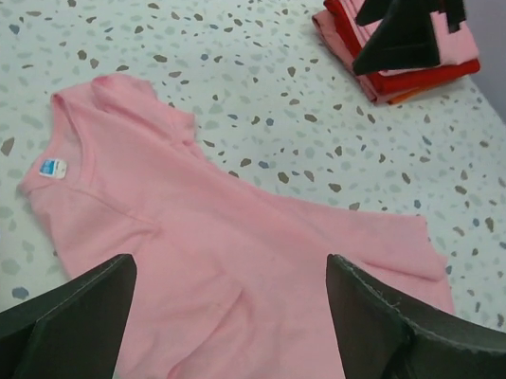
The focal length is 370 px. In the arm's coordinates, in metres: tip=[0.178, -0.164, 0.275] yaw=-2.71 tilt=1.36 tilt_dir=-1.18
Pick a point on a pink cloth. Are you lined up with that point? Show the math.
Pink cloth: at (229, 343)
Spot straight below the gripper: (194, 351)
Gap right in the picture ≈ 0.037 m
Gap up in the picture ≈ 0.009 m
Picture right, in the arm's axes = (cos(yaw), sin(yaw)) = (cos(-2.71), sin(-2.71)) = (-0.908, -0.418)
Picture up, in the arm's axes = (-sin(yaw), cos(yaw)) = (0.418, -0.908)
Move = gap right * picture right + gap up * picture up = 0.037 * (-0.908, -0.418) + 0.009 * (0.418, -0.908) = (-0.030, -0.024) m
New position = tip + move = (0.178, -0.164) + (-0.030, -0.024) = (0.148, -0.188) m
Distance to move = sqrt((-0.030)^2 + (-0.024)^2) = 0.038 m
Lined up (within 0.02 m)? 0.038 >= 0.02, so no
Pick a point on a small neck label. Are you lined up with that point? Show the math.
Small neck label: at (52, 168)
Spot straight below the gripper: (194, 351)
Gap right in the picture ≈ -0.183 m
Gap up in the picture ≈ 0.200 m
Picture right, in the arm's axes = (cos(yaw), sin(yaw)) = (cos(-2.71), sin(-2.71)) = (-0.908, -0.418)
Picture up, in the arm's axes = (-sin(yaw), cos(yaw)) = (0.418, -0.908)
Move = gap right * picture right + gap up * picture up = -0.183 * (-0.908, -0.418) + 0.200 * (0.418, -0.908) = (0.250, -0.105) m
New position = tip + move = (0.178, -0.164) + (0.250, -0.105) = (0.428, -0.269) m
Distance to move = sqrt(0.250^2 + (-0.105)^2) = 0.271 m
Lined up (within 0.02 m)? 0.271 >= 0.02, so no
